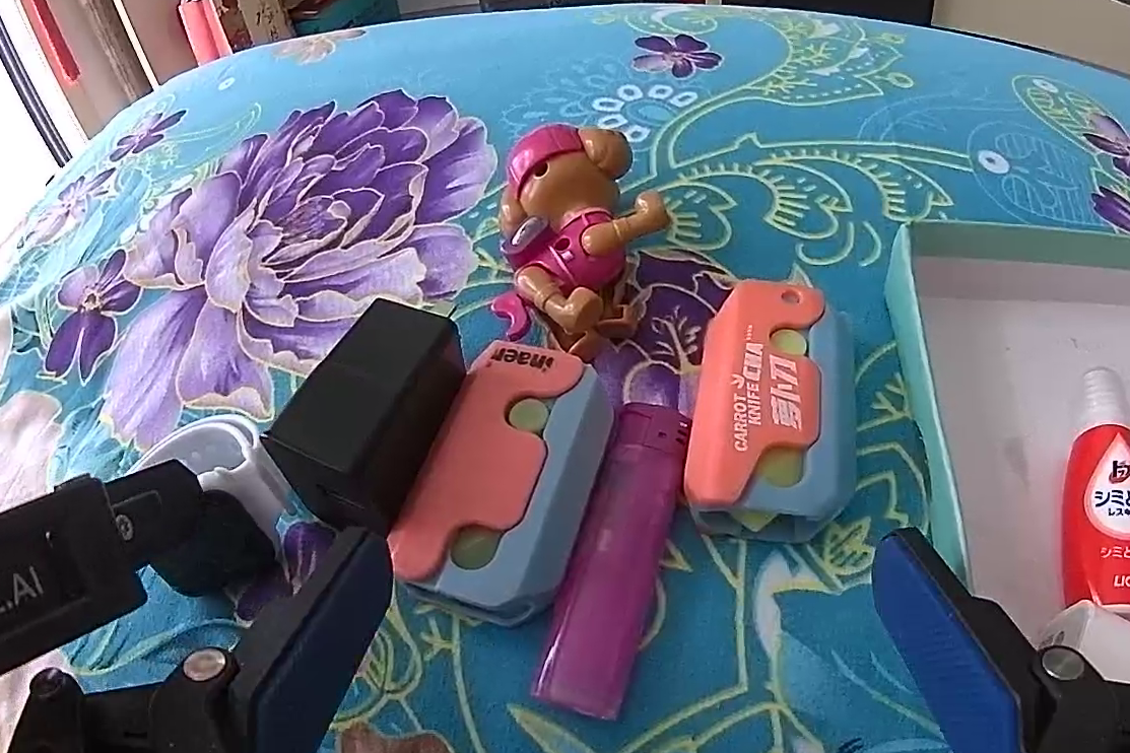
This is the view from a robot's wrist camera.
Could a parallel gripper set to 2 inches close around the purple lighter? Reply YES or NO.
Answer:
YES
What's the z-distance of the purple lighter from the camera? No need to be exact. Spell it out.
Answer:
five inches
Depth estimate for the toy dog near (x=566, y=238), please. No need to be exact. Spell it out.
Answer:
seven inches
